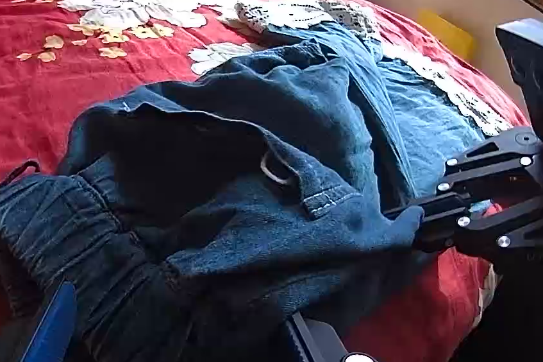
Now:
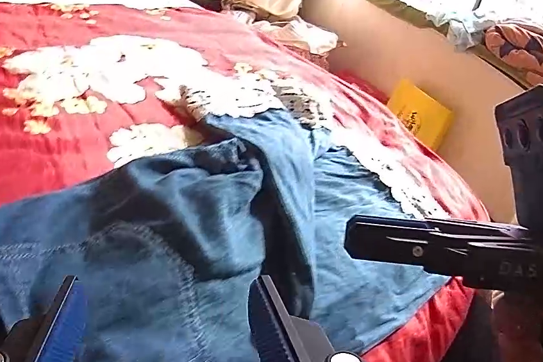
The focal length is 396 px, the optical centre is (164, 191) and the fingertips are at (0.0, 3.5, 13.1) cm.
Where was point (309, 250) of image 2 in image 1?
[399, 140]
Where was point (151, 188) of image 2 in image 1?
[266, 80]
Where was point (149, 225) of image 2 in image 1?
[273, 109]
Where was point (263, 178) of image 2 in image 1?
[348, 72]
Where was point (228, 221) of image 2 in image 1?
[336, 105]
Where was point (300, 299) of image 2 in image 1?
[403, 181]
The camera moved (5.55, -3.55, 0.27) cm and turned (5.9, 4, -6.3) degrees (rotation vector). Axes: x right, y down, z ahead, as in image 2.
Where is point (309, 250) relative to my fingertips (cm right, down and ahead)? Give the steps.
Match in image 1: (399, 140)
Lens distortion: too large to triangulate
Depth: about 24.5 cm
Right of the camera: about 9.5 cm
Down from the camera: about 3.9 cm
From the fingertips = (right, down, depth) - fingertips = (9.5, 3.9, 24.5) - (0.0, 3.5, 13.1) = (9.5, 0.4, 11.4) cm
Would the fingertips close on that exact spot? no
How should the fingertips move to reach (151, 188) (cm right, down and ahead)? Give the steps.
Match in image 1: (266, 80)
Lens distortion: small
Without the rotation = (266, 80) rotated by (-5.9, -4, 6.3) degrees = (244, 134)
Shift in x = 244 - 151 = 93 px
Pixels from centre = 244 - 164 = 80 px
Depth = (focal length * move right - pixels from centre * move ahead) / shift = (396 * 5.55 - 80 * 0.27) / 93 = (2197.8 - 21.6) / 93 = 2176.2 / 93 = 23.4 cm
Right of the camera = (x - centre x) * depth / focal length = (151 - 164) * 23.4 / 396 = -0.8 cm
Down from the camera = (y - centre y) * depth / focal length = (188 - 191) * 23.4 / 396 = -0.2 cm
From the fingertips = (right, down, depth) - fingertips = (-0.8, -0.2, 23.4) - (0.0, 3.5, 13.1) = (-0.8, -3.7, 10.3) cm
Would the fingertips close on that exact spot? no
